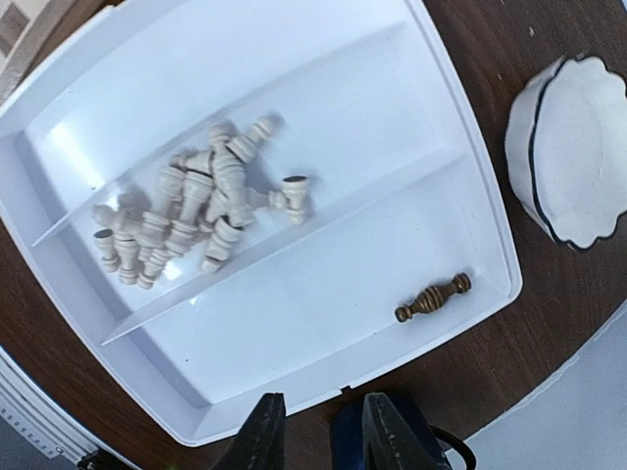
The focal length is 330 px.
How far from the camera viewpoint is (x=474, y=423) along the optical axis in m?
0.291

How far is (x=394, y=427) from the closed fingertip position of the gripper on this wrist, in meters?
0.029

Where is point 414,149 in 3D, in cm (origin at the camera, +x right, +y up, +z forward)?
(6.0, 5.2, 19.7)

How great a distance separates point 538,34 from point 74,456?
625 mm

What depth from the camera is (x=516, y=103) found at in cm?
18.7

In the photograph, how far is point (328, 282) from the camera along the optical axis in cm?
21.7

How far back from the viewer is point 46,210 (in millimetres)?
179

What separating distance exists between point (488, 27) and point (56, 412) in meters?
0.519

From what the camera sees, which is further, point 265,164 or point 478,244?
point 478,244

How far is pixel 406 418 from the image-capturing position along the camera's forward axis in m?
0.223

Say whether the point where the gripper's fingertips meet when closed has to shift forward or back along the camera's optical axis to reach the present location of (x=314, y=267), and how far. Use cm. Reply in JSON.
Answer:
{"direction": "forward", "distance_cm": 12.1}

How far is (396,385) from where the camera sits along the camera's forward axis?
0.257m

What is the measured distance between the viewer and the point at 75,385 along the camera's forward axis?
0.229m

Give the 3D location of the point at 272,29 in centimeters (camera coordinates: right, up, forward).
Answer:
(-2.7, 11.8, 16.7)

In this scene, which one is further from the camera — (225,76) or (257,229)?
(257,229)

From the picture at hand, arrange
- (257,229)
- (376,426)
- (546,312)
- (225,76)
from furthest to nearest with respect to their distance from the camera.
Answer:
1. (546,312)
2. (257,229)
3. (225,76)
4. (376,426)

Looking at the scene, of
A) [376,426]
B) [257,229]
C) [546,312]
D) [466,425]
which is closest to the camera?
[376,426]

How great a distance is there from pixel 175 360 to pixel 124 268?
8.4cm

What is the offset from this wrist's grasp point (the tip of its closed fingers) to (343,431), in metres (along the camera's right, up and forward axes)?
(0.018, -0.105, 0.142)

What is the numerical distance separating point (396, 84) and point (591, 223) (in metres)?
0.184

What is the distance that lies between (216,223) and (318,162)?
0.070 metres

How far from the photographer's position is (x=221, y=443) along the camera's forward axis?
0.262m

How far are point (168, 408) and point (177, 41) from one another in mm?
253

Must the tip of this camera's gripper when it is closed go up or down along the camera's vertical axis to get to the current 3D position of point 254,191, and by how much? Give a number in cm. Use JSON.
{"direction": "up", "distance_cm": 7.8}

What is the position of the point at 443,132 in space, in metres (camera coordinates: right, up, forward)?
(0.074, 0.060, 0.183)

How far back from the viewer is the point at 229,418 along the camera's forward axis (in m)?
0.216

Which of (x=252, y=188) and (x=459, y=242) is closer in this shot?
(x=252, y=188)
